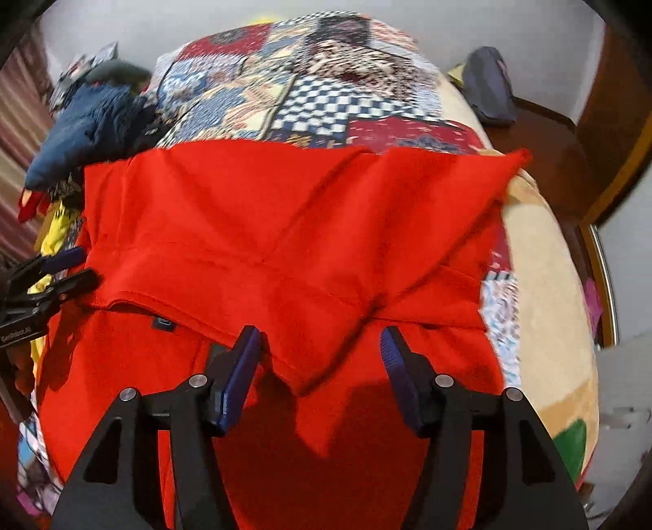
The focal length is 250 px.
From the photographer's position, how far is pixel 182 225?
15.1cm

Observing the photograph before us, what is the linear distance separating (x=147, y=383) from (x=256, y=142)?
0.188 meters

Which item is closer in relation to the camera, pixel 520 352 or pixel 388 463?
pixel 388 463

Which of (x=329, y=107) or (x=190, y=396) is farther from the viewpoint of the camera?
(x=329, y=107)

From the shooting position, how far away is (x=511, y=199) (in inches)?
7.09

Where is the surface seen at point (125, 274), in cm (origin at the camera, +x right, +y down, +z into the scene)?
(-13.2, 0.3, 13.4)

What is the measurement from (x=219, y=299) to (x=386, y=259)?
0.318 ft

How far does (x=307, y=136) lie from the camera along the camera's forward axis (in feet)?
0.807

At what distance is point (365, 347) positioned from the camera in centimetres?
12.8

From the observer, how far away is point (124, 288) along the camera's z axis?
0.123 metres

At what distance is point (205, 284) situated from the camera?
0.436 feet

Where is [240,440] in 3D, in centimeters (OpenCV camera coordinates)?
(-3.8, 8.3, 9.8)

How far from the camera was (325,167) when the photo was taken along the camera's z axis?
0.523 feet

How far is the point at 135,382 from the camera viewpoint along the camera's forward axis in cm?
11.0

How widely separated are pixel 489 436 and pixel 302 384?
0.086 meters

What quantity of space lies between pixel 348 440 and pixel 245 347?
69 millimetres

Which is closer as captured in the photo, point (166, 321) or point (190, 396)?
point (190, 396)
